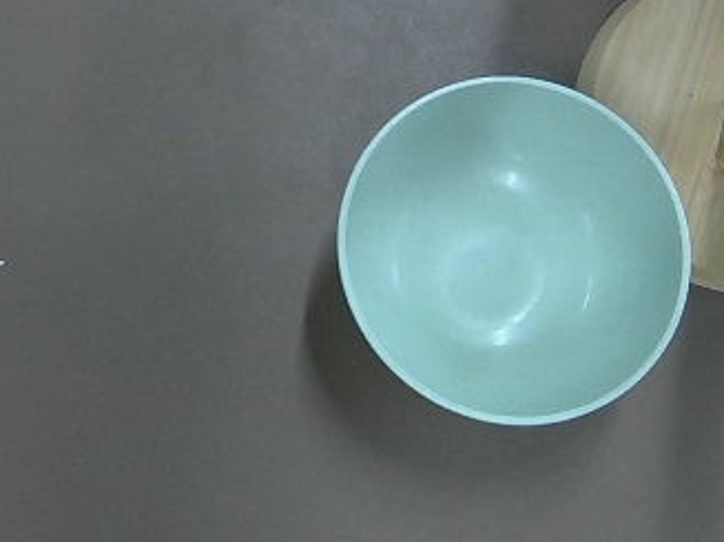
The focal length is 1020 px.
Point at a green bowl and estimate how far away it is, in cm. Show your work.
Location: (516, 262)
Edges: (337, 251), (689, 251)
Apparent size = 689 - 337 = 352 px
Actual size ~ 13.5 cm
Distance from the camera = focal length * actual size / apparent size = 1020 * 13.5 / 352 = 39.1 cm
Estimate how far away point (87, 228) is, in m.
0.441
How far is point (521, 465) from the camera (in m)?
0.428
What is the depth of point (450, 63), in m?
0.463
